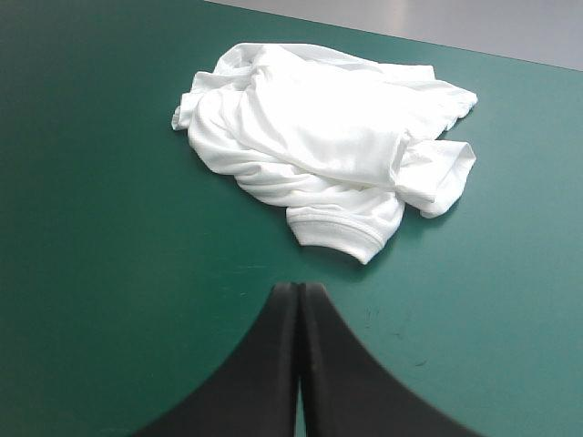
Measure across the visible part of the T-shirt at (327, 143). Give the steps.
Real span ~ 31.3 cm
Opposite edges: (180, 100), (465, 185)
Apparent span = sqrt((465 - 180)**2 + (185 - 100)**2) = 297 px
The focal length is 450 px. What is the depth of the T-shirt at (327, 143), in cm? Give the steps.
Depth = focal length * real span / apparent span = 450 * 31.3 / 297 = 47.4 cm
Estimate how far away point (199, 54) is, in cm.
65.2
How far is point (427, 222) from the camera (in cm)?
39.1
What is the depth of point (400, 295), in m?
0.331
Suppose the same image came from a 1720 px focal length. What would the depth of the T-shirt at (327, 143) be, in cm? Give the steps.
Depth = focal length * real span / apparent span = 1720 * 31.3 / 297 = 181.3 cm
